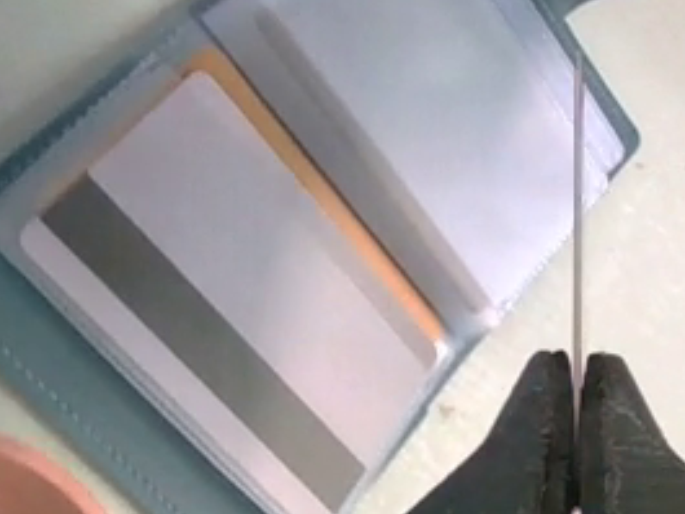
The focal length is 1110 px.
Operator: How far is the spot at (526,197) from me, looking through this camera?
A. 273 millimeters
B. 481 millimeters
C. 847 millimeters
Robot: A
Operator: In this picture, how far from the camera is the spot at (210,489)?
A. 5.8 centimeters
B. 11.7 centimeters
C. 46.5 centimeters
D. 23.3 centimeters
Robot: D
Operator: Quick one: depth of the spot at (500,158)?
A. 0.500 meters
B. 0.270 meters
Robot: B
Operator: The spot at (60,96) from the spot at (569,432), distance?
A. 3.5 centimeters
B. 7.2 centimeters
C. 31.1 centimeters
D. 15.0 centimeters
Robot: D
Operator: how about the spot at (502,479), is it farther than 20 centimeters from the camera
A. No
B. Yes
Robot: A
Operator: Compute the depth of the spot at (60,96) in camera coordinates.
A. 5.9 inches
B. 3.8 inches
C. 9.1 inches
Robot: C
